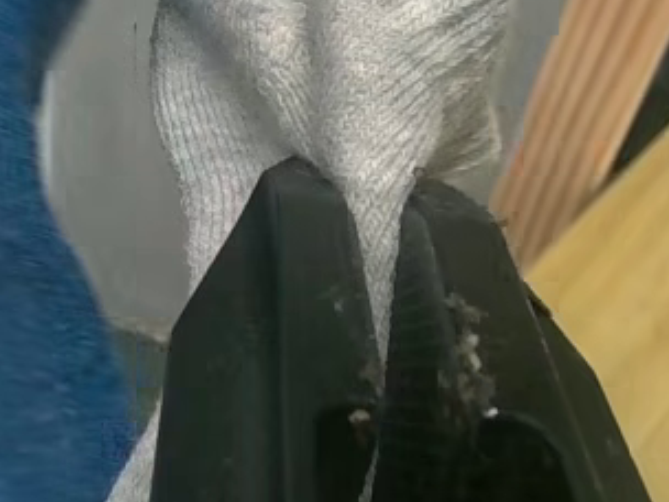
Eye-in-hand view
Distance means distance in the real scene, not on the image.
Measure the straight-line distance from the spot at pixel (491, 331) to the spot at pixel (425, 214).
Answer:
0.5 inches
please estimate depth for the spot at pixel (348, 331)
Answer:
2.7 inches
Of the spot at pixel (531, 359) and the spot at pixel (645, 311), which has the smaller depth?
Answer:
the spot at pixel (531, 359)
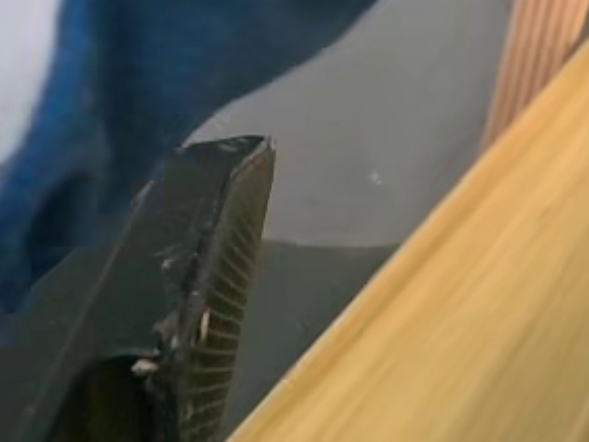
Measure the straight-line distance from the spot at pixel (108, 241) to the spot at pixel (173, 418).
Answer:
0.7 inches
please estimate depth for the spot at pixel (521, 411)
Answer:
11.9 inches
Of the spot at pixel (108, 241) and the spot at pixel (484, 270), which has the smaller depth?
Answer:
the spot at pixel (108, 241)
